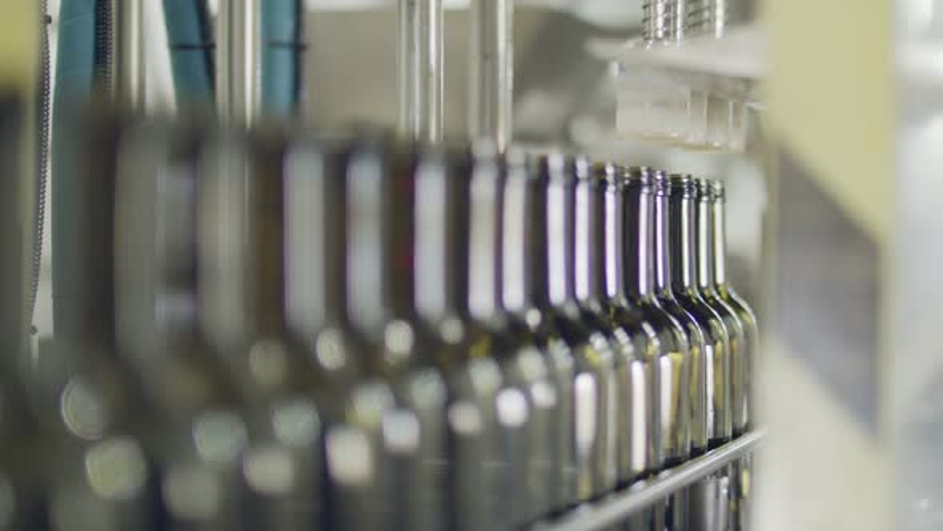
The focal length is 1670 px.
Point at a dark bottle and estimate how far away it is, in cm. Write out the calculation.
Location: (541, 327)
Opposite edges: (515, 151), (563, 506)
Apparent span = sqrt((563 - 515)^2 + (506 - 151)^2) = 358 px
Physical span: about 18.3 cm
Distance from the camera = focal length * physical span / apparent span = 1670 * 18.3 / 358 = 85.4 cm
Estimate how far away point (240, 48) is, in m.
1.054
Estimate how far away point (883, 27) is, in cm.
77.4
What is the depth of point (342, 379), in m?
0.743
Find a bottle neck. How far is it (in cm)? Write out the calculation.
Location: (224, 245)
Opposite edges: (224, 135), (226, 351)
Apparent span = sqrt((226 - 224)^2 + (351 - 135)^2) = 216 px
Physical span: about 9.0 cm
Distance from the camera = focal length * physical span / apparent span = 1670 * 9.0 / 216 = 69.6 cm
